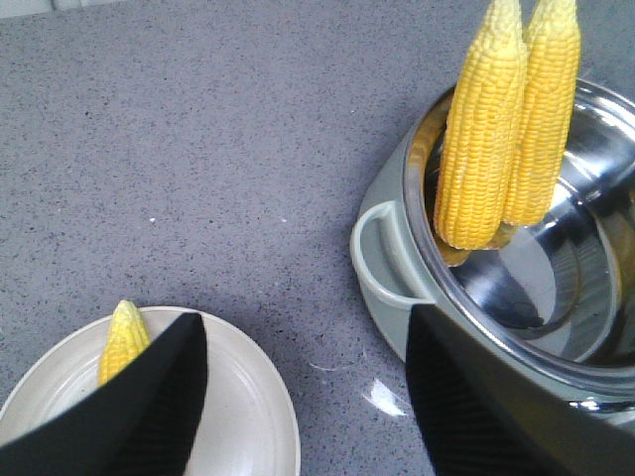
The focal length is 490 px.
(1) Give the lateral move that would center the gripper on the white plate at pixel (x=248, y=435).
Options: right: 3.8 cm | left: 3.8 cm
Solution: left: 3.8 cm
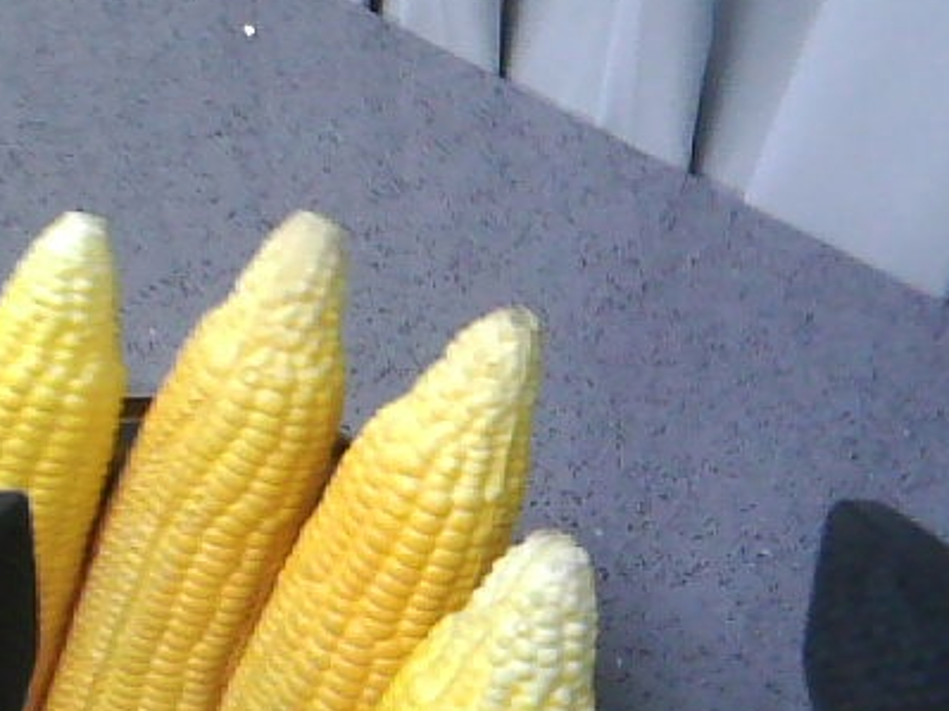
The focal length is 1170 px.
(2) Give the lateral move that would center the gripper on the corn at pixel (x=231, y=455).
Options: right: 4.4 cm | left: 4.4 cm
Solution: left: 4.4 cm
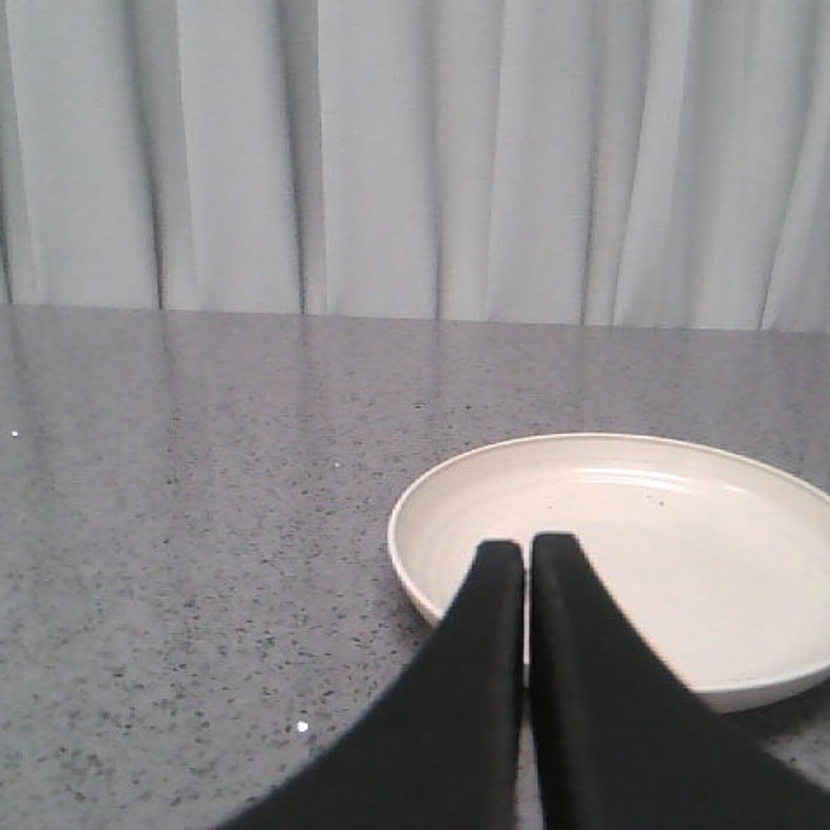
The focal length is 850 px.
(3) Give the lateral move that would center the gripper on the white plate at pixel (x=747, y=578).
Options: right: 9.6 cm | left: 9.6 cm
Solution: right: 9.6 cm
